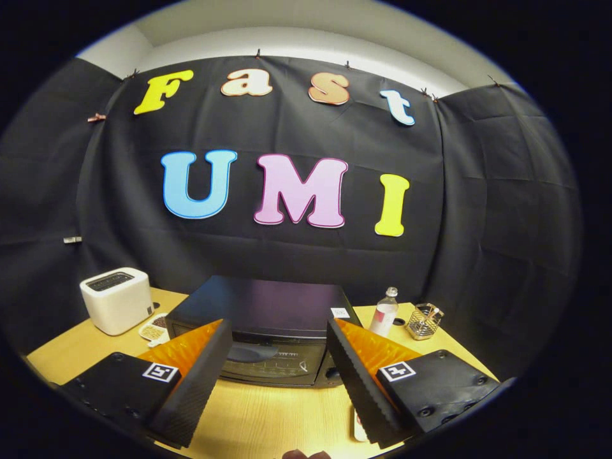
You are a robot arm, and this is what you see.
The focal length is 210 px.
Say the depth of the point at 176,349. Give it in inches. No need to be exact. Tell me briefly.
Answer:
The point at 176,349 sits about 3 inches away.
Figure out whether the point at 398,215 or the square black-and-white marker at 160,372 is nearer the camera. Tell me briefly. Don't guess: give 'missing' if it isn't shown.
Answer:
The square black-and-white marker at 160,372 sits closer.
